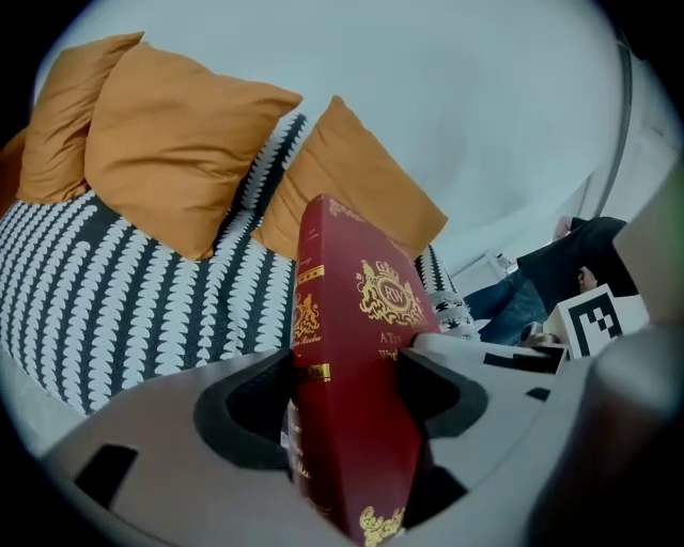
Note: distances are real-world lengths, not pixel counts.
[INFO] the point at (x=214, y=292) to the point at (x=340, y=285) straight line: 25.9 centimeters.
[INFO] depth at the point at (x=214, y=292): 23.0 centimeters.
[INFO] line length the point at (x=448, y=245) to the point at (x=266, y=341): 101.1 centimeters.
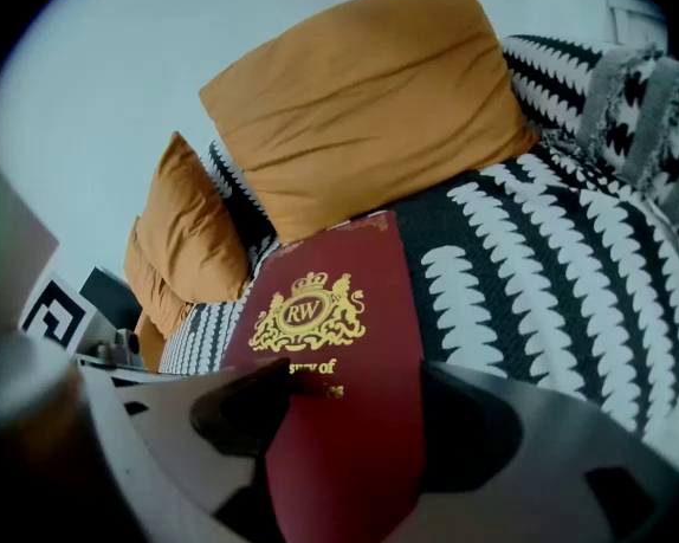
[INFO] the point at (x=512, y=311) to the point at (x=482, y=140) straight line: 22.7 centimeters.
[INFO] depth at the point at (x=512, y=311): 10.3 centimeters.
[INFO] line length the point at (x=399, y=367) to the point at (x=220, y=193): 54.7 centimeters.
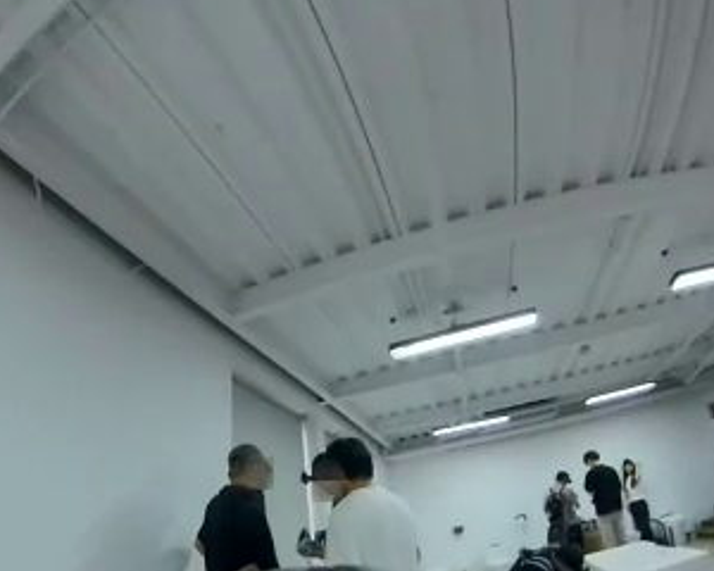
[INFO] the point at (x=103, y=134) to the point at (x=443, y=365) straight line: 342.1 centimeters.
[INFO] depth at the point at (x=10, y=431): 90.4 centimeters.
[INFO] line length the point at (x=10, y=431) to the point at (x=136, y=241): 112.9 centimeters.
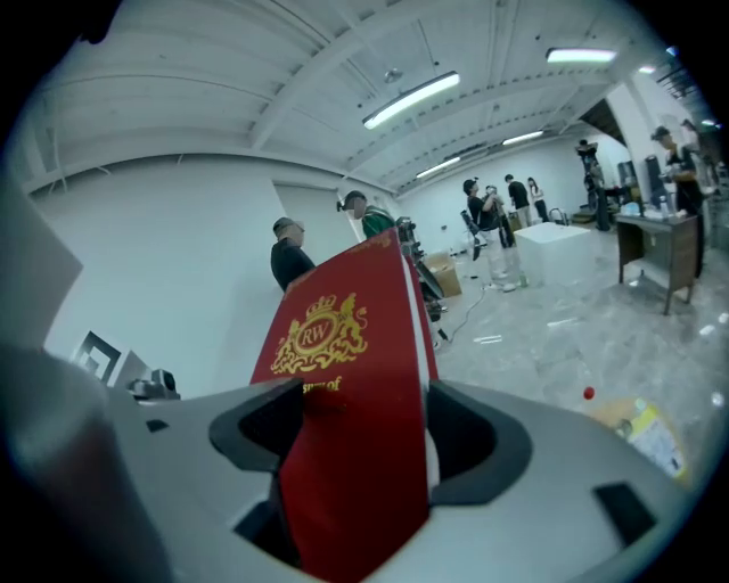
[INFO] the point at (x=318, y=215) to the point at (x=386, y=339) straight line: 277.4 centimeters.
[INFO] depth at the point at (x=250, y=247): 135.4 centimeters.
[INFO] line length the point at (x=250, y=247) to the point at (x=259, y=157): 124.6 centimeters.
